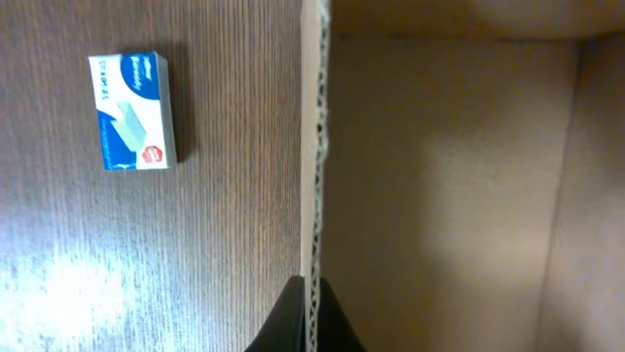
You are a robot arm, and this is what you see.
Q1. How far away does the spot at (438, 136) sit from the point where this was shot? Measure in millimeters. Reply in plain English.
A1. Its depth is about 161 mm.

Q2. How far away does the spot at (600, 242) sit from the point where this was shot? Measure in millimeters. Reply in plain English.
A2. Its depth is about 151 mm.

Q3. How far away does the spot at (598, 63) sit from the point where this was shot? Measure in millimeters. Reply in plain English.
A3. Its depth is about 152 mm.

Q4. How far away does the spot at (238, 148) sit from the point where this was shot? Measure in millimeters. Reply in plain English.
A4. Its depth is about 159 mm.

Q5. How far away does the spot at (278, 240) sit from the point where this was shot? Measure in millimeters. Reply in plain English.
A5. Its depth is about 166 mm.

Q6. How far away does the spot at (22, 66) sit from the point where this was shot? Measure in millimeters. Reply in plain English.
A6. Its depth is about 152 mm.

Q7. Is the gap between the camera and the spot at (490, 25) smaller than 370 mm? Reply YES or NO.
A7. YES

